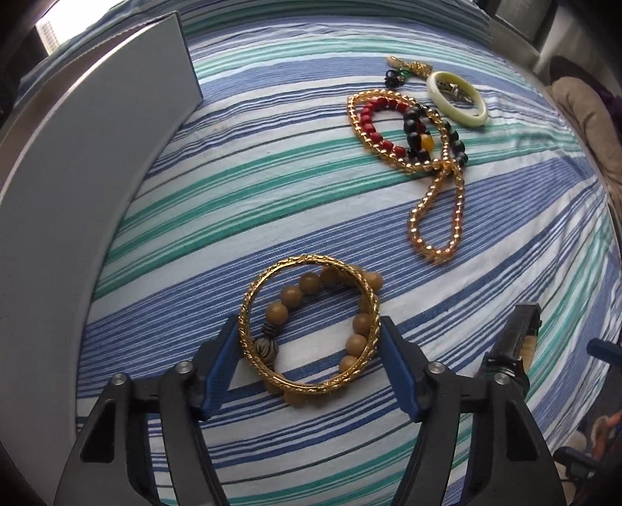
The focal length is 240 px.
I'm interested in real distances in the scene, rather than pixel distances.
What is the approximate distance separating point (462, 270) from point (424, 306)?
40 millimetres

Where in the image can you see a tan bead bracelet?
[331, 311]

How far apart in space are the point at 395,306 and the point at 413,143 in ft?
0.394

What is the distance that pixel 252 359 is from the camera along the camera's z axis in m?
0.108

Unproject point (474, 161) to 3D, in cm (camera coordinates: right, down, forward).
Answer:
(15.1, -8.4, 16.2)

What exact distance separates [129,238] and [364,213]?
0.164 metres

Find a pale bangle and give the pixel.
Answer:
(457, 99)

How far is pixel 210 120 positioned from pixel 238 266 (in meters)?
0.129

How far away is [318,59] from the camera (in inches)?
7.69

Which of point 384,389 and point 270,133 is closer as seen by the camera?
point 384,389

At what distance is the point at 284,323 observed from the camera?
0.411ft

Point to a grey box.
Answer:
[96,129]

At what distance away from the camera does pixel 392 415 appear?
4.37 inches

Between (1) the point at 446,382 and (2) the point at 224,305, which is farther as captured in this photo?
(2) the point at 224,305

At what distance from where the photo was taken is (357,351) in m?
0.113

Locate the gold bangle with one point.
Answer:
(311,327)

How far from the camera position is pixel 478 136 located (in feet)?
0.568

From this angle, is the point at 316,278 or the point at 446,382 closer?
the point at 446,382

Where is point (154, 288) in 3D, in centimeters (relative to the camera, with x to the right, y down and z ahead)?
(-9.7, 2.1, 12.8)

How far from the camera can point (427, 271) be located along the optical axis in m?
0.136

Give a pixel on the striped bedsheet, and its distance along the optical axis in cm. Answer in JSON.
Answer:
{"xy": [271, 187], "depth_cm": 14.8}

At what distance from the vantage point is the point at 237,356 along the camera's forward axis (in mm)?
102
